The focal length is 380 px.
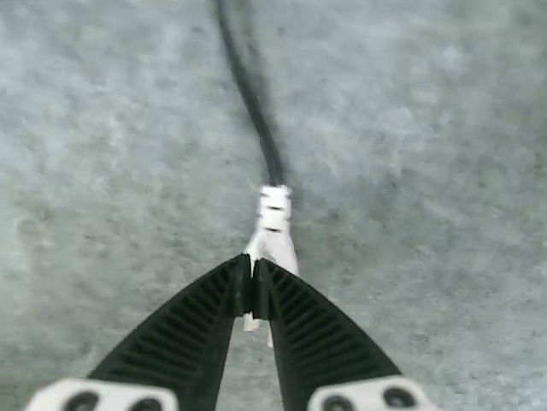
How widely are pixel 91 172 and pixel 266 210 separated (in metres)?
0.06

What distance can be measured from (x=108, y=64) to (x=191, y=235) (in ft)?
0.20

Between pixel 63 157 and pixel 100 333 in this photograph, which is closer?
pixel 63 157

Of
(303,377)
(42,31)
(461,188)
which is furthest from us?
(461,188)

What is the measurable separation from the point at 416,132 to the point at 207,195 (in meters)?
0.07

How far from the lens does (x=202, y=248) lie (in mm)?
140

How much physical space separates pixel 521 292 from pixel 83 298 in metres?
0.17

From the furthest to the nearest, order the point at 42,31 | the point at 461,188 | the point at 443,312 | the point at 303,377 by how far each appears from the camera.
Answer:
the point at 443,312 > the point at 461,188 > the point at 42,31 > the point at 303,377

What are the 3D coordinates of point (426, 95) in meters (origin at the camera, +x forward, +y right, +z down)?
(0.117, 0.044, -0.033)

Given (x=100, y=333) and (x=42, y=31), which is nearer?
(x=42, y=31)

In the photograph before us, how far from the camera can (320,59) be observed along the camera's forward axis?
0.11m

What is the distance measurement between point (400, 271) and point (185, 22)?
0.11 meters

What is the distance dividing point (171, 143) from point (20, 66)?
48 mm

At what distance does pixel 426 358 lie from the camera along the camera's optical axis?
0.535ft

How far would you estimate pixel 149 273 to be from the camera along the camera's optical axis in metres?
0.14

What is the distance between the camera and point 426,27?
0.11 m

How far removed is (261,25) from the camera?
108 millimetres

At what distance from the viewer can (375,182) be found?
129mm

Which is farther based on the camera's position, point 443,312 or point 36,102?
point 443,312

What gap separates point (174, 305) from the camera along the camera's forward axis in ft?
0.33

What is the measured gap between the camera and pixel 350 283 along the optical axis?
14.7 centimetres

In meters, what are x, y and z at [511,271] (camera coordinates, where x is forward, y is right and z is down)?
(0.145, 0.086, 0.024)

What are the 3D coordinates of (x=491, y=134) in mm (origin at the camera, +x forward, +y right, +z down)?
(122, 66, -22)
